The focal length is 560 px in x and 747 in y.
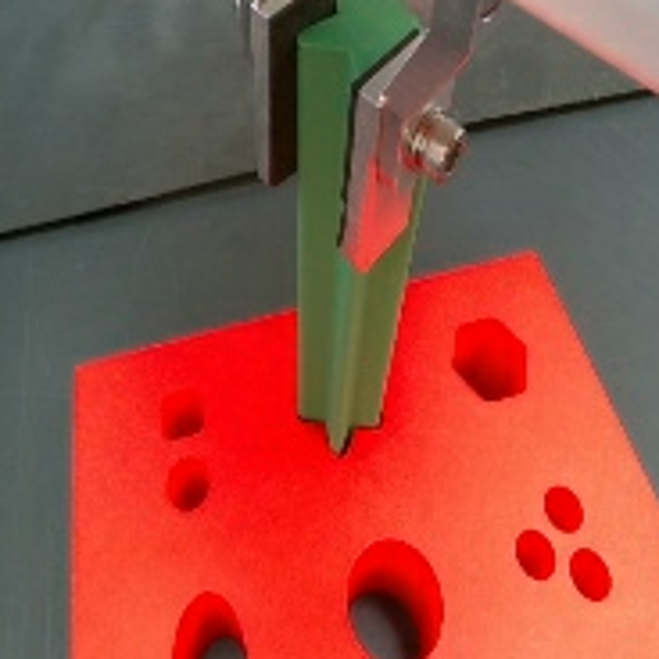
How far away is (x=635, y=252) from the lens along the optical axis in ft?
1.172

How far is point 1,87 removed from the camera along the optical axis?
326 millimetres

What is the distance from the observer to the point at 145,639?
20.0cm

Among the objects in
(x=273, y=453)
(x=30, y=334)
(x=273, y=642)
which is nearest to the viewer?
(x=273, y=642)

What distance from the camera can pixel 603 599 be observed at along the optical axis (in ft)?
0.709

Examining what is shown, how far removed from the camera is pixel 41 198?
1.121 ft

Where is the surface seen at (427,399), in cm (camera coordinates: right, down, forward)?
(4.2, 2.3, 24.9)

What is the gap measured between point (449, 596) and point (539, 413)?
0.074m

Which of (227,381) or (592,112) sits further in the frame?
(592,112)

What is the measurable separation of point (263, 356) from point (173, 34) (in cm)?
18.5

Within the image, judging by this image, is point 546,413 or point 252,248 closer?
point 546,413

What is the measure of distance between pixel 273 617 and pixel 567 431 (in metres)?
0.135

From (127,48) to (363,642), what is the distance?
0.945 ft

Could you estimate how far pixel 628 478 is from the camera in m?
0.236

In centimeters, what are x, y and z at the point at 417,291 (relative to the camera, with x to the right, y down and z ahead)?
(4.2, -1.4, 27.6)

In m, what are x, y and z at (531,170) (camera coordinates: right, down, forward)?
(0.137, -0.082, 0.388)

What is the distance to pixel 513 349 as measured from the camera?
26.9 cm

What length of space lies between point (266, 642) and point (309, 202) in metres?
0.122

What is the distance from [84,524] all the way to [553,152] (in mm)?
344

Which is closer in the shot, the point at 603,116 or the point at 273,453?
the point at 273,453

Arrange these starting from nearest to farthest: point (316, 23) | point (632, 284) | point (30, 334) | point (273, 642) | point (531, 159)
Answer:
point (316, 23) → point (273, 642) → point (30, 334) → point (632, 284) → point (531, 159)

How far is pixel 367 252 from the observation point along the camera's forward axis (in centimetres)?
13.6

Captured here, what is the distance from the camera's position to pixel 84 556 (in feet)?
0.696
